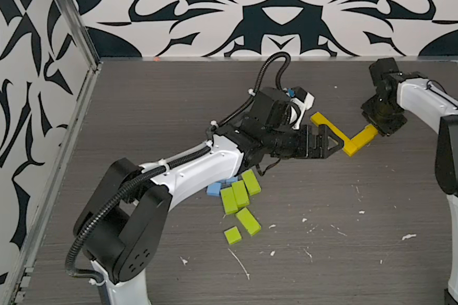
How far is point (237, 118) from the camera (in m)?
0.72
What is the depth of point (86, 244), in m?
0.49
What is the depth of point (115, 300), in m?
0.56
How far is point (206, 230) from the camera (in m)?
0.90
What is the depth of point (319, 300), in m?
0.81
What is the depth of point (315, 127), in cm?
107.4
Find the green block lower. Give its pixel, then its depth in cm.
(244, 216), 90.2 cm
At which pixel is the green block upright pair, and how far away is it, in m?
(233, 198), 0.932 m
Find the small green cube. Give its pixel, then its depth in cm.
(233, 235), 87.7 cm
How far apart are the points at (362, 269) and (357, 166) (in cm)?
25.0
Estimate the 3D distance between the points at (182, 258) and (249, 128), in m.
0.36
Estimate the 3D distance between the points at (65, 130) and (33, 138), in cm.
15.2
